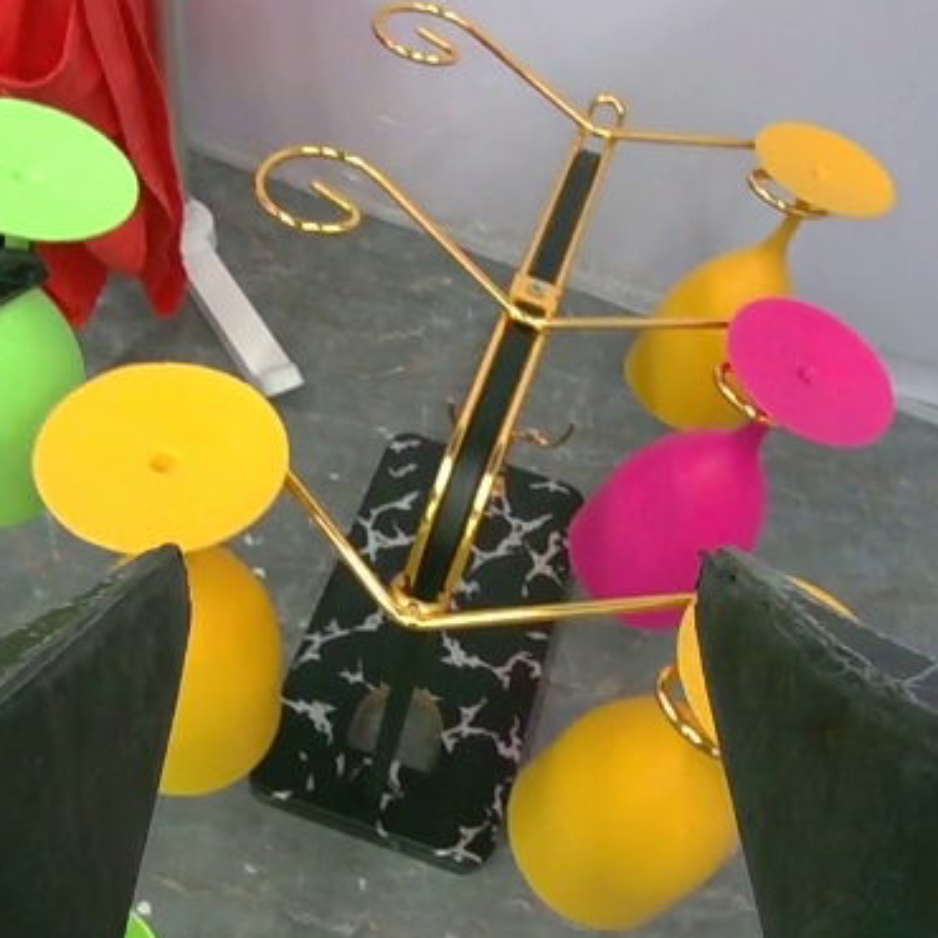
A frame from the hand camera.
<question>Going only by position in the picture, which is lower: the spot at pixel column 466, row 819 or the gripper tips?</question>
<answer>the spot at pixel column 466, row 819</answer>
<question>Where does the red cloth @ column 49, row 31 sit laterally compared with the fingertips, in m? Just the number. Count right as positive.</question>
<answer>-0.180</answer>
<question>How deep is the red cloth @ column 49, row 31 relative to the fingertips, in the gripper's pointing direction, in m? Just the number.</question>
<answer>0.356</answer>
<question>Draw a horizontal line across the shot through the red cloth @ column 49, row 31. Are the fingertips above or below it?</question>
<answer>below</answer>
